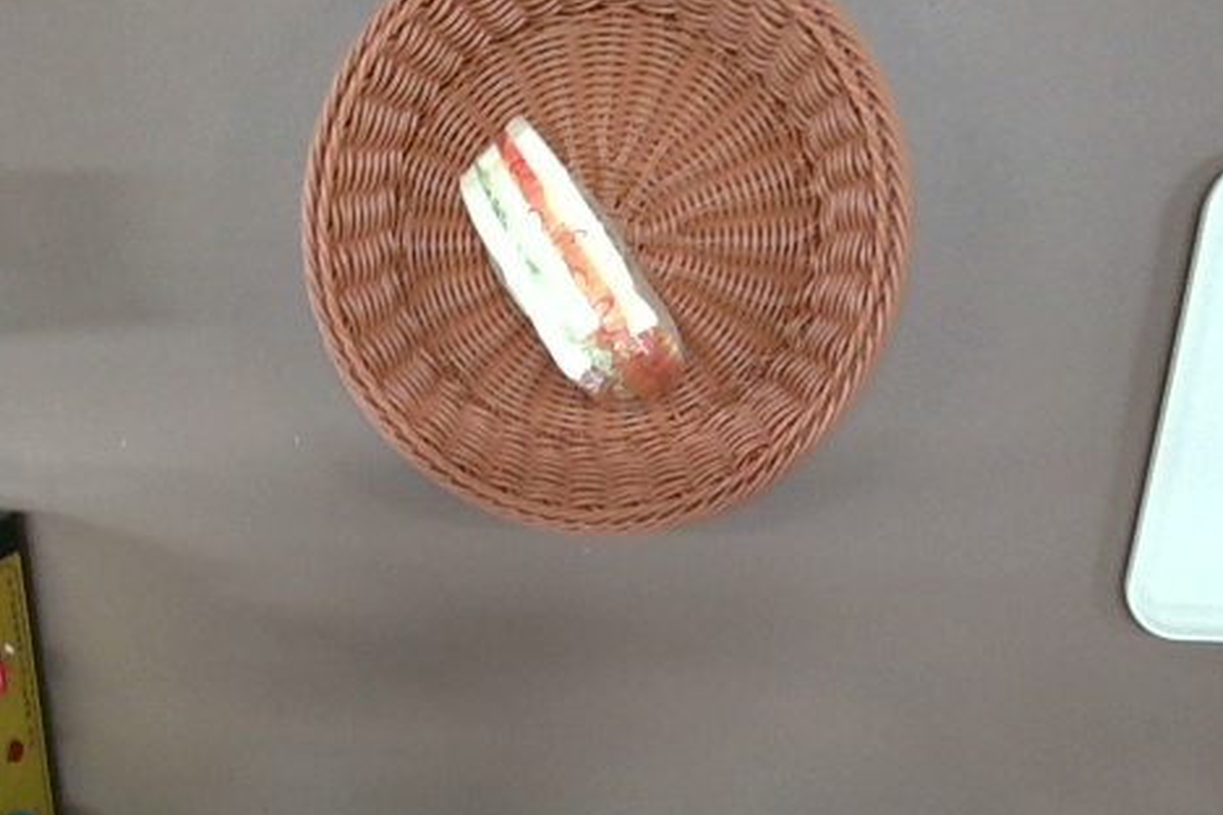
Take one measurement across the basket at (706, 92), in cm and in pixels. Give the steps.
Actual span ≈ 29.0 cm
Edge pixels: (304, 219), (908, 219)
Span in the image = 908 − 304 = 604 px
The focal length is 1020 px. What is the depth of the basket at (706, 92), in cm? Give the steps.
Distance = focal length × actual span / span in the image = 1020 × 29.0 / 604 = 49.0 cm
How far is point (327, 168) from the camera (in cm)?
48.7
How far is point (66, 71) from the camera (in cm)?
53.1
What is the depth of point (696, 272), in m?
0.530
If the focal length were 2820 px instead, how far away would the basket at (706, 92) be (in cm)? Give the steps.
Distance = focal length × actual span / span in the image = 2820 × 29.0 / 604 = 135.4 cm
